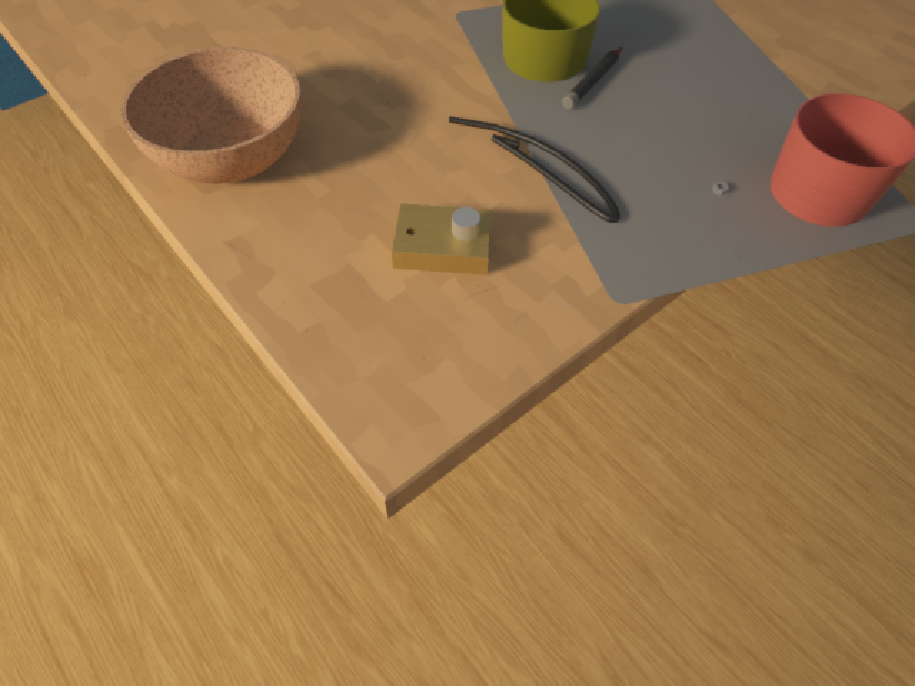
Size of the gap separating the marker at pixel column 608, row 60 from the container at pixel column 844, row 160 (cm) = 16.8
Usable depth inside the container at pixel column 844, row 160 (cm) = 5.6
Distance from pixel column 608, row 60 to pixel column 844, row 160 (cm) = 21.5
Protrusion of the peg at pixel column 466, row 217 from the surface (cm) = 1.4
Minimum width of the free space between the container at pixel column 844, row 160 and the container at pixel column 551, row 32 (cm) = 18.6
